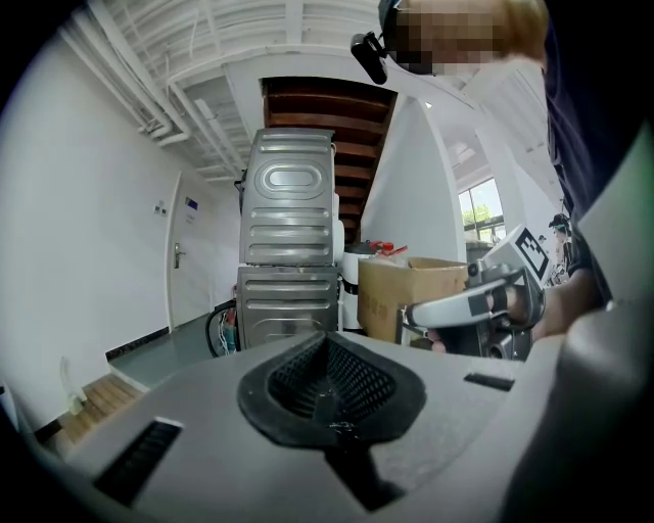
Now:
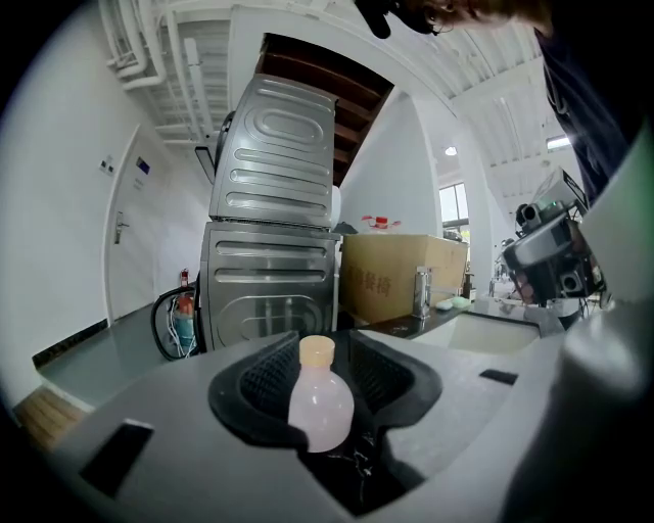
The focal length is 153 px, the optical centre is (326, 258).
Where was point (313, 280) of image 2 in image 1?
[319, 307]
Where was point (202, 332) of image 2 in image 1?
[239, 343]
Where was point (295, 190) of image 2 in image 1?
[300, 236]
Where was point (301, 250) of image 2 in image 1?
[309, 284]
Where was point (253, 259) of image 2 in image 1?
[273, 293]
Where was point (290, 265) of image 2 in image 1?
[301, 295]
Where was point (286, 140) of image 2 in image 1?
[290, 192]
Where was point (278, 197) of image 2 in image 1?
[288, 244]
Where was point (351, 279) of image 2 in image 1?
[362, 302]
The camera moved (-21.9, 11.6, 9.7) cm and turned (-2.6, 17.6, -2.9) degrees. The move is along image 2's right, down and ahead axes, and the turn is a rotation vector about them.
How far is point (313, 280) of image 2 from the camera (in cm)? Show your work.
Match in image 1: (319, 307)
Lens distortion: small
Corrected for the turn = (319, 307) rotated by (2.6, -17.6, 2.9) degrees = (268, 301)
Disparity in x = 268 - 313 = -45 px
Pixels from centre = 268 - 326 = -58 px
Depth = (focal length × move right - pixels from centre × move ahead) / disparity = (153 × (-21.9) - (-58) × 9.7) / (-45) = (-3350.7 - (-562.6)) / (-45) = -2788.1 / (-45) = 62.0 cm
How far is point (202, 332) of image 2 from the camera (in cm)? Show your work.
Match in image 1: (239, 343)
Lens distortion: too large to triangulate
Depth by eye ≈ 44.7 cm
